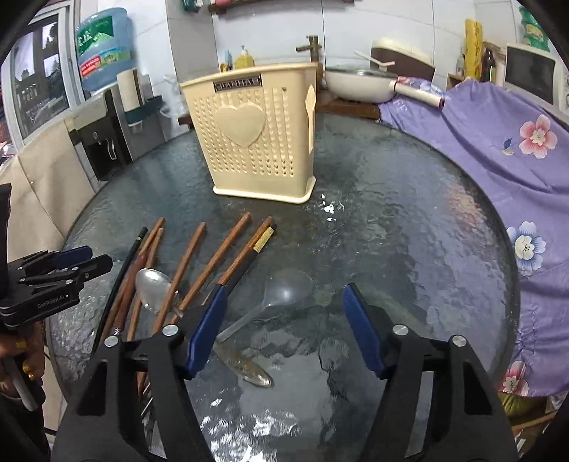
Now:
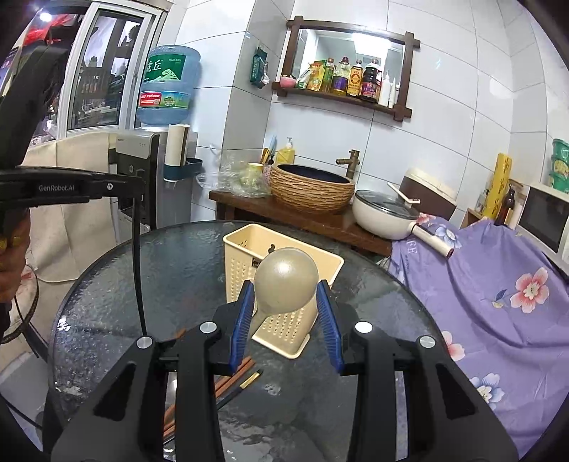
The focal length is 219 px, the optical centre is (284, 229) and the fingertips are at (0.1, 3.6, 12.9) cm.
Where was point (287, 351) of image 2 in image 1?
[293, 195]
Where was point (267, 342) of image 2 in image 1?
[270, 194]
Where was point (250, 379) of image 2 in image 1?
[264, 239]
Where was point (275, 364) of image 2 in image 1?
[286, 215]
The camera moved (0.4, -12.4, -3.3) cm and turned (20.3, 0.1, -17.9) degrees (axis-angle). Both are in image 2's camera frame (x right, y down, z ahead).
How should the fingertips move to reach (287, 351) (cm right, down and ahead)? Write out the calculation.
Same point in image 1: (293, 195)
Lens distortion: too large to triangulate
Depth by eye ~ 28.6 cm
Right of the camera ~ 0.4 cm
Down from the camera ~ 18.0 cm
From the fingertips = (right, down, depth) - fingertips = (0.4, 18.0, 28.6) - (0.1, 3.6, 12.9) = (0.3, 14.4, 15.7) cm
Between the fingers? no
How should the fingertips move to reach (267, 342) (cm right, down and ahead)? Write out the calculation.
Same point in image 1: (270, 194)
Lens distortion: too large to triangulate
Depth by eye ~ 29.9 cm
Right of the camera ~ -2.5 cm
Down from the camera ~ 17.1 cm
From the fingertips = (right, down, depth) - fingertips = (-2.5, 17.1, 29.9) - (0.1, 3.6, 12.9) = (-2.6, 13.5, 17.0) cm
Between the fingers? no
